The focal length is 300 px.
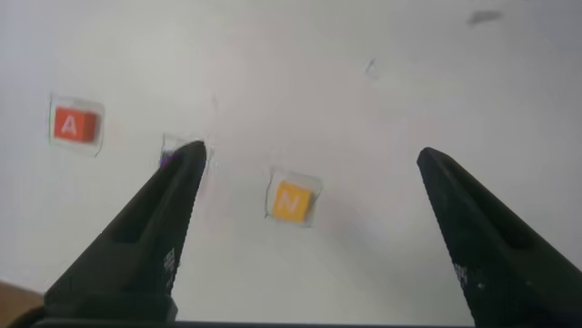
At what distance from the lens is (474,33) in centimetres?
25.8

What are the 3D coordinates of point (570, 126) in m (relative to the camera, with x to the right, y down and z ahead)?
(0.248, -0.036, 0.258)

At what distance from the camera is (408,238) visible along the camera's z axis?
0.908 ft

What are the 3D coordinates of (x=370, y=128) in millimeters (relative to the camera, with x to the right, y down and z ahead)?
(75, -35, 271)

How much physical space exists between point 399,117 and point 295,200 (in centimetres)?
12.2

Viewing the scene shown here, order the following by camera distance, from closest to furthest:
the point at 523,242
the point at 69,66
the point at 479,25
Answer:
the point at 523,242 < the point at 479,25 < the point at 69,66

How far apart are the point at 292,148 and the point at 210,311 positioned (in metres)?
0.18

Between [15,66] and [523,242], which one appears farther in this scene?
[15,66]

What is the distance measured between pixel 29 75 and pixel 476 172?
17.39 inches

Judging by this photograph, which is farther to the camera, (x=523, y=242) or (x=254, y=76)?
(x=254, y=76)

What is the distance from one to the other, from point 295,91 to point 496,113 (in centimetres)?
18.1

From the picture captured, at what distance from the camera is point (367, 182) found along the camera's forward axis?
0.904ft

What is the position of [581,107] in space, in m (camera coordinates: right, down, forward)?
(0.256, -0.052, 0.256)

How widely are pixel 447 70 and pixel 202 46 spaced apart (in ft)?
0.74

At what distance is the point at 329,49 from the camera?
0.27 meters

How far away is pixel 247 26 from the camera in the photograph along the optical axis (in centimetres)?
27.2

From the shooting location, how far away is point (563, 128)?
0.26 meters

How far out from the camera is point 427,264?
0.28 m

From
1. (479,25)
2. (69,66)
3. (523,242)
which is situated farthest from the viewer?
(69,66)

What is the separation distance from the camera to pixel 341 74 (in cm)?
26.9

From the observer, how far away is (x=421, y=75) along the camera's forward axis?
0.866 ft

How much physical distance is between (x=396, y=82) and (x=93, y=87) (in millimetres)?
291
